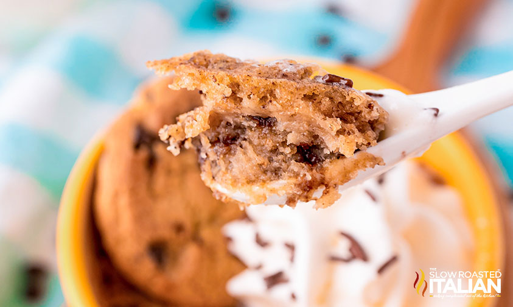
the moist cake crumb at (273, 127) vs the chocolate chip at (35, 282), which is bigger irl moist cake crumb
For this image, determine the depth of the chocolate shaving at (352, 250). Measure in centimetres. 15
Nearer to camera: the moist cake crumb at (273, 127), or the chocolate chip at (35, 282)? moist cake crumb
